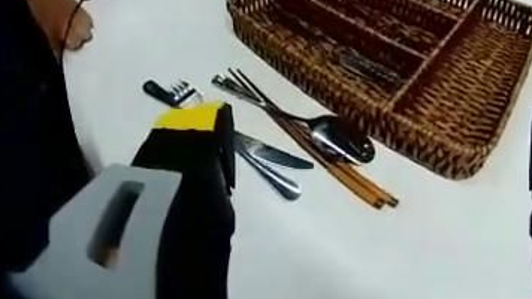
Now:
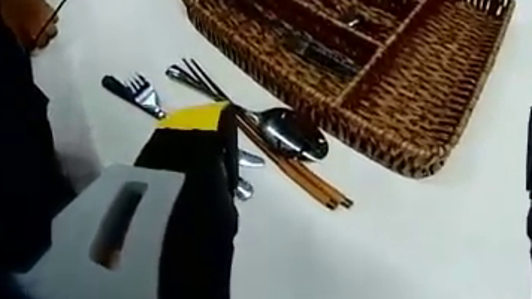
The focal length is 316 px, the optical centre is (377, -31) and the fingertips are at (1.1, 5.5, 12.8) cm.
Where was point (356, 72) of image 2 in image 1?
[403, 82]
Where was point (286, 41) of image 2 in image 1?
[331, 55]
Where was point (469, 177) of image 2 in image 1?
[509, 177]
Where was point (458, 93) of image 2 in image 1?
[493, 104]
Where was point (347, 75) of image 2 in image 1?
[392, 86]
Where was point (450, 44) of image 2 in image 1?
[485, 60]
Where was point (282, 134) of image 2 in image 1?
[330, 139]
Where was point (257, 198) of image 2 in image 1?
[306, 198]
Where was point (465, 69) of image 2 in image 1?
[499, 82]
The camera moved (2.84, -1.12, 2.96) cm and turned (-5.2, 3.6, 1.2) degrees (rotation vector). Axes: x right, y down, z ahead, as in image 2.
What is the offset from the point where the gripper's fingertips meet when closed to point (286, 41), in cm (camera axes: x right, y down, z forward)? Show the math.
In image 1: (331, 55)
Lens distortion: too large to triangulate
Estimated depth ≈ 34.8 cm
Right of the camera ≈ -10.5 cm
Down from the camera ≈ 8.3 cm
From the fingertips = (right, down, depth) - fingertips = (-10.5, 8.3, 34.8) - (1.1, 5.5, 12.8) = (-11.6, 2.8, 22.0) cm
Is that point where the fingertips would close? no
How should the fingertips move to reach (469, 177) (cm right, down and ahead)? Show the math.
In image 1: (509, 177)
Lens distortion: too large to triangulate
Estimated depth ≈ 23.0 cm
Right of the camera ≈ 8.3 cm
Down from the camera ≈ 18.7 cm
From the fingertips = (right, down, depth) - fingertips = (8.3, 18.7, 23.0) - (1.1, 5.5, 12.8) = (7.2, 13.2, 10.2) cm
Is that point where the fingertips would close? no
